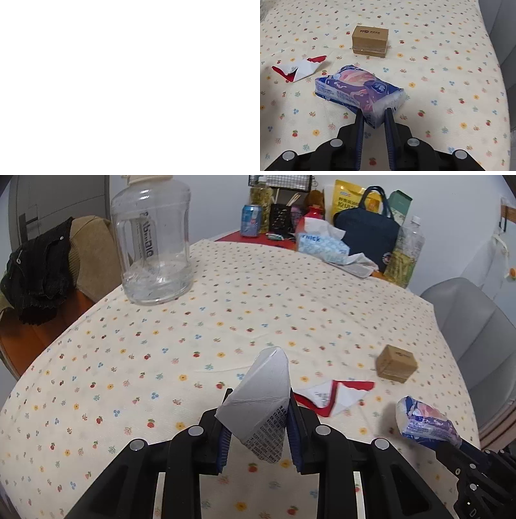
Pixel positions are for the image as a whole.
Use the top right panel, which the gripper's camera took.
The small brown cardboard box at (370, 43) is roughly 4.7 centimeters across.
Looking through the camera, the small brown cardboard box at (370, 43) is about 20.3 centimeters away.
